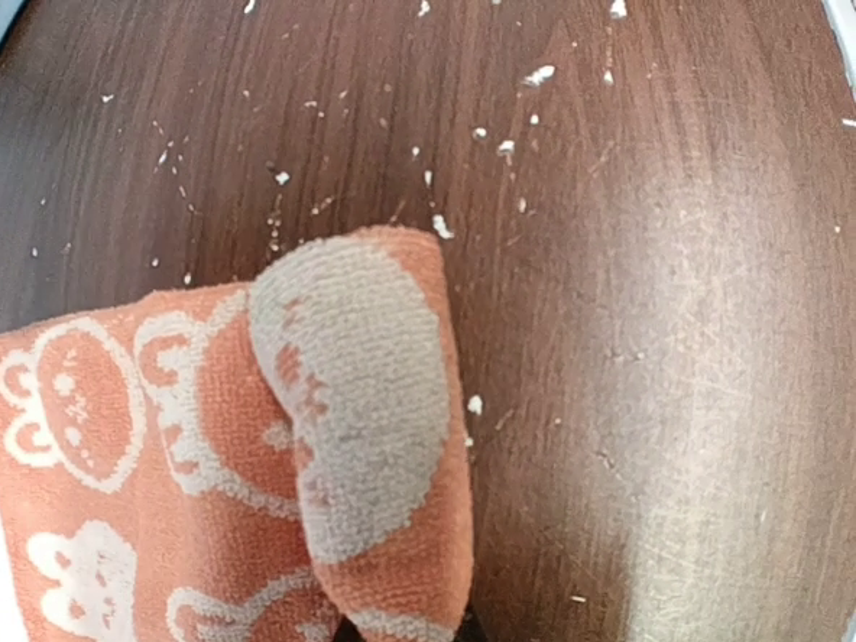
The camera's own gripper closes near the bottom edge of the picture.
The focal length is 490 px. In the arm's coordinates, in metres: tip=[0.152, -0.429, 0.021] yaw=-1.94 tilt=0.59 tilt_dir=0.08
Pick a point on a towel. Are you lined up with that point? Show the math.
Towel: pixel (211, 470)
Spot straight below the gripper: (423, 597)
Error right in the image ≈ -0.035 m
Error up in the image ≈ 0.030 m
Image right, in the arm's axes = (cos(yaw), sin(yaw)) = (cos(-1.94), sin(-1.94)) = (-0.361, -0.933)
Image up, in the arm's axes = (-sin(yaw), cos(yaw)) = (0.933, -0.361)
Move = error right * image right + error up * image up = -0.035 * (-0.361, -0.933) + 0.030 * (0.933, -0.361) = (0.041, 0.022) m
New position = tip + move = (0.152, -0.429) + (0.041, 0.022) = (0.193, -0.407) m
Distance to move = sqrt(0.041^2 + 0.022^2) = 0.047 m
Lined up (within 0.02 m)? 0.047 >= 0.02, so no
